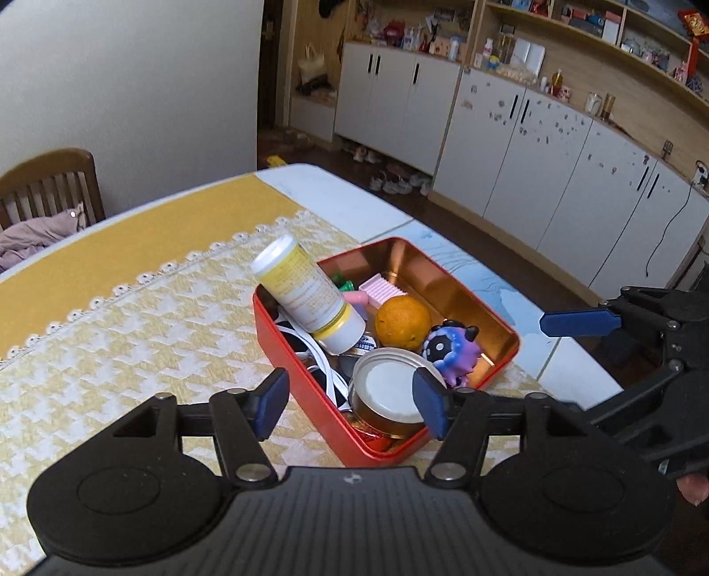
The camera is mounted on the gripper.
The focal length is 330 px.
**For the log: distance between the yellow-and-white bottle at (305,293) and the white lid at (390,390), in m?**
Roughly 0.100 metres in a straight line.

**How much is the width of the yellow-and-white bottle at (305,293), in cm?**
It's about 4.5 centimetres across.

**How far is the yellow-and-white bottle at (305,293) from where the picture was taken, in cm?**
Estimated at 26.0 centimetres.

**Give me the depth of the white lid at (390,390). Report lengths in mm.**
That's 246 millimetres.

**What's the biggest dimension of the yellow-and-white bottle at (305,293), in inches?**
around 4.3 inches

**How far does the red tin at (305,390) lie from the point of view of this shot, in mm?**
I'd estimate 238 millimetres.

